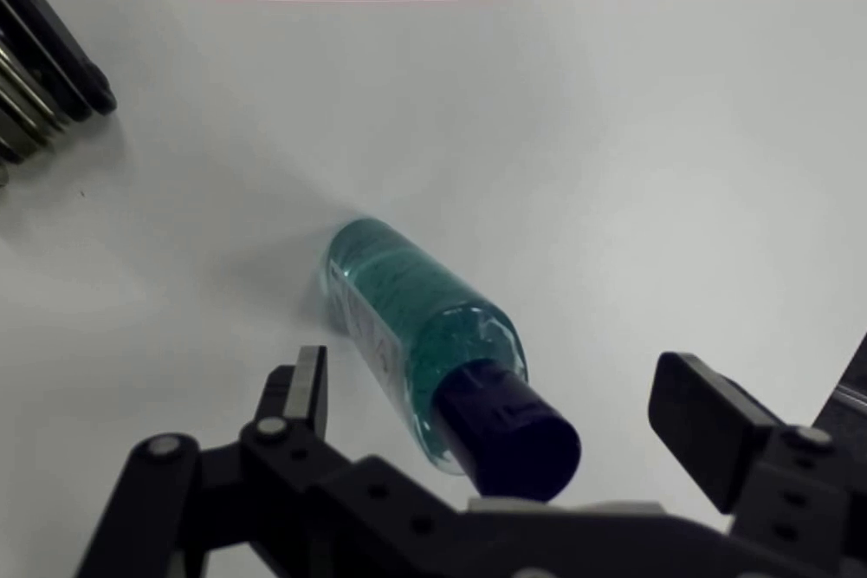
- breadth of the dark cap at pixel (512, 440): 2.2 centimetres.
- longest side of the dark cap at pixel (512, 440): 3.3 centimetres.
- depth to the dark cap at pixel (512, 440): 11.8 centimetres.
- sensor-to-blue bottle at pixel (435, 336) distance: 13.8 centimetres.
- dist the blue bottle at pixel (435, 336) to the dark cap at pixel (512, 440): 3.1 centimetres.
